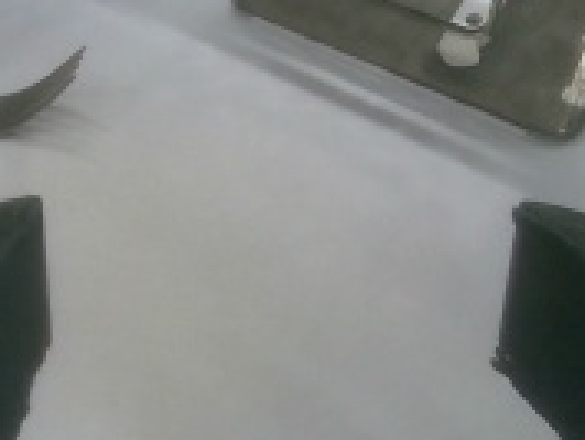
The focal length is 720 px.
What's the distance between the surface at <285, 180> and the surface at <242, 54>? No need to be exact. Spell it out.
seventy millimetres
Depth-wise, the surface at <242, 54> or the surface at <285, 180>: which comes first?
the surface at <285, 180>
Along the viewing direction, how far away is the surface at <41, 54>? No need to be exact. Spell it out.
two hundred ninety-three millimetres
